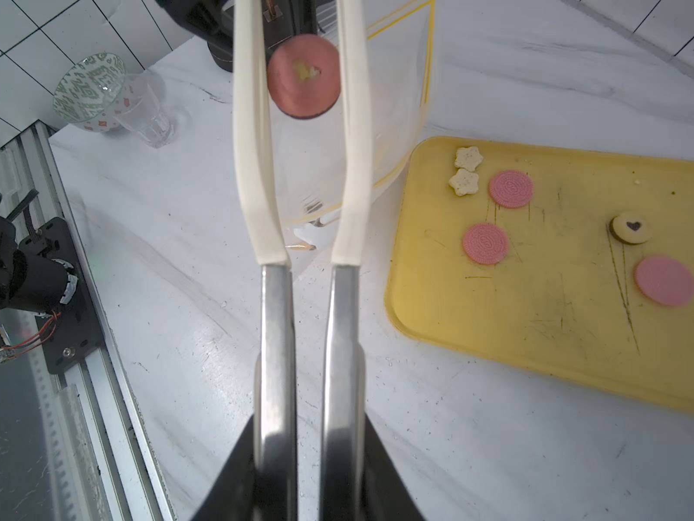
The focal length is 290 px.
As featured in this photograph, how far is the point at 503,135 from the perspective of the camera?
0.367 metres

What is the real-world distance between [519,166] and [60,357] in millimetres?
561

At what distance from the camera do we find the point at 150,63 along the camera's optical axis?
45.4 centimetres

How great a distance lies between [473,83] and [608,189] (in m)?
0.185

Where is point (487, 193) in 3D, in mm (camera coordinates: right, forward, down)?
(151, 345, -68)

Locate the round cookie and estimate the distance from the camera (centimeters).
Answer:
(630, 226), 32.2 centimeters

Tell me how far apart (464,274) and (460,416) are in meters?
0.125

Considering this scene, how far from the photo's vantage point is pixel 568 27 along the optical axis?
0.409 m

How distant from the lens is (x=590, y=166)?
1.144 feet

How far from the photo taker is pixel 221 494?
61mm

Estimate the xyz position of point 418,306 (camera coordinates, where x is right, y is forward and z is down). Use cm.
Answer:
(7.0, 31.0, 4.4)

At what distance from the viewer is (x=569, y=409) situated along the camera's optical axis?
28.1 centimetres

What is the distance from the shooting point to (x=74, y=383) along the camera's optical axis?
296 mm

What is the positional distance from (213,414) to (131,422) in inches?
3.66

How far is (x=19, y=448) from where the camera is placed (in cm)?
27.5

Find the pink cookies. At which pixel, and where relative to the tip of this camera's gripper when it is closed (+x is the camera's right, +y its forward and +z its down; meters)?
(510, 189), offset (0.185, 0.247, -0.123)

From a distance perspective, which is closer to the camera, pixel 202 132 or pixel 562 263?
pixel 562 263

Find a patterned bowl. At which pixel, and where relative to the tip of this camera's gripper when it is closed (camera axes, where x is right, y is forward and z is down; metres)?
(90, 89), offset (-0.368, 0.289, -0.288)

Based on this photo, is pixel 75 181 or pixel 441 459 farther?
pixel 75 181

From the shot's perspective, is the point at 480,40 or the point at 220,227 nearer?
the point at 220,227
